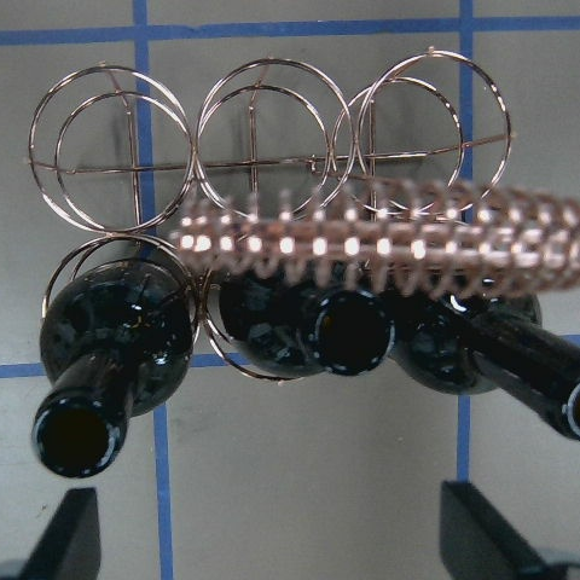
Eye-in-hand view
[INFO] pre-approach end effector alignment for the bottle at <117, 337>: 6 centimetres left, 3 centimetres up
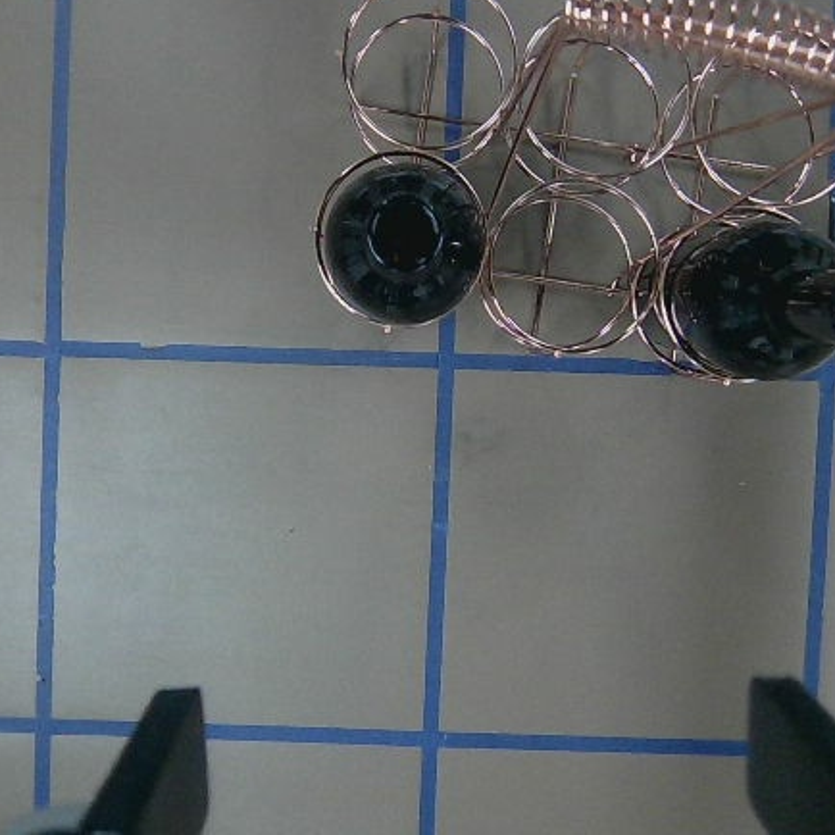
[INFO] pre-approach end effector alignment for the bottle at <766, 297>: 14 centimetres right, 7 centimetres up
